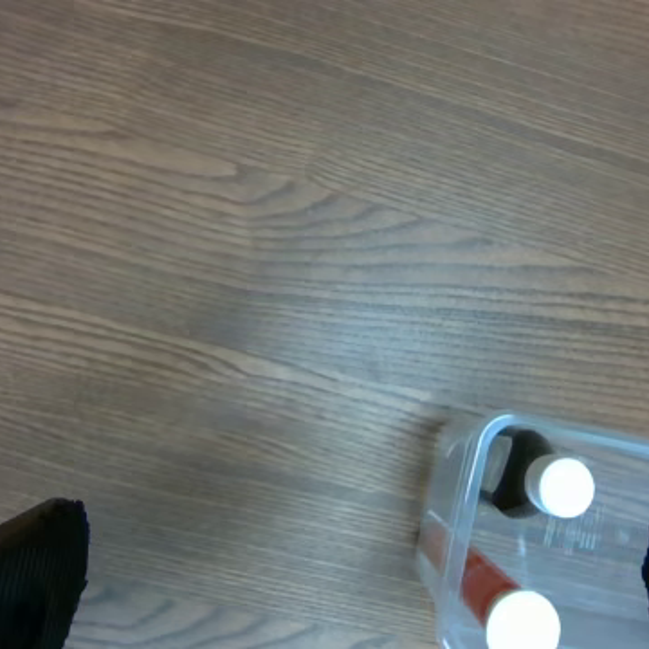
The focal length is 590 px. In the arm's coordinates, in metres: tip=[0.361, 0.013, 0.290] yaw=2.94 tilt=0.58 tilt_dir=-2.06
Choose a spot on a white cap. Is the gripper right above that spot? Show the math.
White cap: at (561, 484)
Where the gripper would land: (280, 419)
Gap right in the image ≈ 0.136 m
Gap up in the image ≈ -0.026 m
Image right, in the arm's axes = (cos(yaw), sin(yaw)) = (cos(2.94), sin(2.94)) = (-0.980, 0.200)
Image up, in the arm's axes = (-sin(yaw), cos(yaw)) = (-0.200, -0.980)
Move = gap right × image right + gap up × image up = 0.136 × (-0.980, 0.200) + (-0.026) × (-0.200, -0.980) = (-0.128, 0.053) m
New position = tip + move = (0.361, 0.013) + (-0.128, 0.053) = (0.233, 0.066) m
Length of the move = √((-0.128)² + 0.053²) = 0.139 m
Lined up (within 0.02 m)? 0.139 ≥ 0.02, so no
